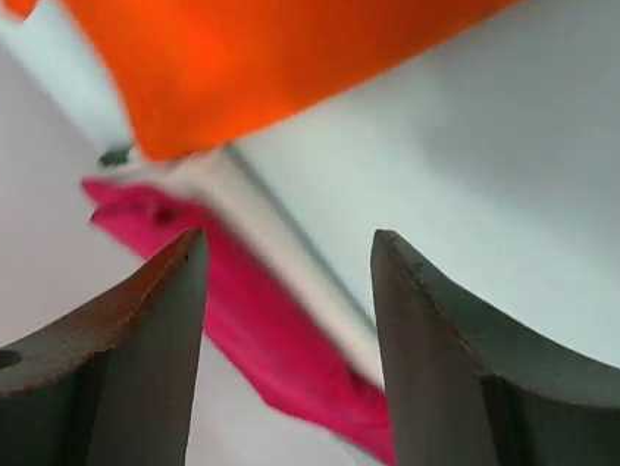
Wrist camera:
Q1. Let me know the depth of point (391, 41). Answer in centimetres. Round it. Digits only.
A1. 13

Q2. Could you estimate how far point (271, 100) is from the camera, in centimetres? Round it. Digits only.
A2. 17

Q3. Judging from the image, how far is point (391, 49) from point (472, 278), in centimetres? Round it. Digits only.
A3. 8

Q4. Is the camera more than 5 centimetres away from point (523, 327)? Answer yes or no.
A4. Yes.

